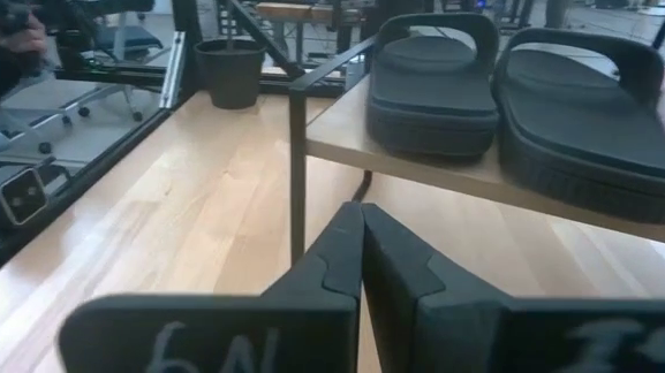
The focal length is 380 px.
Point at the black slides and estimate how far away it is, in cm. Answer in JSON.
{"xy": [433, 74], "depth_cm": 26.2}
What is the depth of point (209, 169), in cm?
48.0
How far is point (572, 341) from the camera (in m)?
0.036
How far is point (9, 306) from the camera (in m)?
0.285
